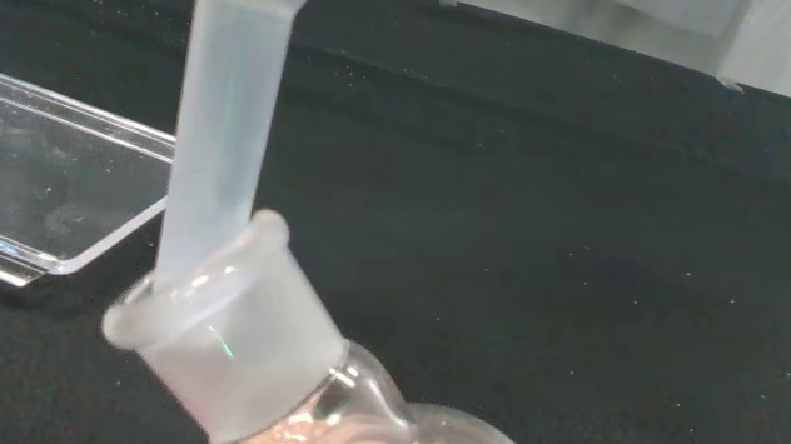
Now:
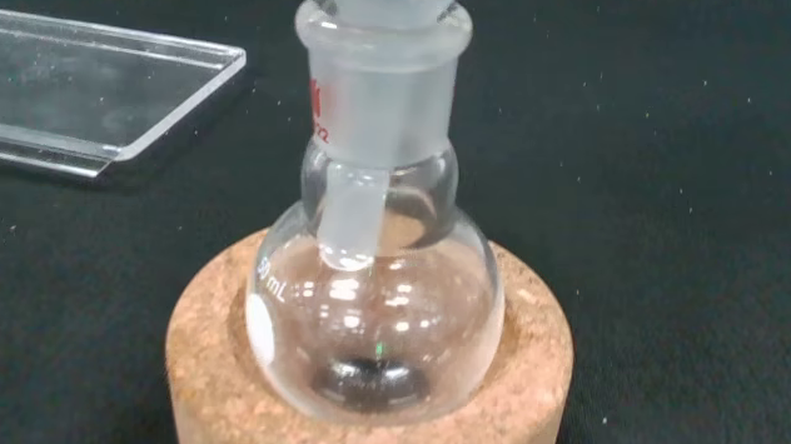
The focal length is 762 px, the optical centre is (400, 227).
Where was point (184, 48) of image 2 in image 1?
[151, 139]
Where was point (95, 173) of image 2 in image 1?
[23, 282]
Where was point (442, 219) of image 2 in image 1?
moved
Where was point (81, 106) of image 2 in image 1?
[22, 195]
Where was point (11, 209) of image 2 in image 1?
out of view
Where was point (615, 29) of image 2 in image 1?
[594, 195]
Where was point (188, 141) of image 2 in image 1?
[140, 257]
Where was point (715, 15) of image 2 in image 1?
[688, 197]
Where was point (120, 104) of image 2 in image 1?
[69, 199]
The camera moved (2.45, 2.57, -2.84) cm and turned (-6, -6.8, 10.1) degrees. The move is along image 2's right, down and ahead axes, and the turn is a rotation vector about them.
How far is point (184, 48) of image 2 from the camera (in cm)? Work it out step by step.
In image 1: (151, 139)
Lens distortion: small
Without the rotation = (151, 139) rotated by (6, 6.8, -10.1) degrees = (226, 98)
Shift in y = 98 - 48 = 50 px
Pixels from centre = 98 - 227 = -129 px
Depth = (focal length · move down - pixels from centre · move ahead) / shift = (762 · 2.57 - (-129) · (-2.84)) / 50 = (1958.34 - 366.36) / 50 = 1591.98 / 50 = 31.8 cm
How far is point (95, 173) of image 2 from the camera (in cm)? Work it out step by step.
In image 1: (23, 282)
Lens distortion: small
Without the rotation = (23, 282) rotated by (6, 6.8, -10.1) degrees = (139, 256)
Shift in y = 256 - 173 = 83 px
Pixels from centre = 256 - 227 = 29 px
Depth = (focal length · move down - pixels from centre · move ahead) / shift = (762 · 2.57 - 29 · (-2.84)) / 83 = (1958.34 - (-82.36)) / 83 = 2040.7 / 83 = 24.6 cm
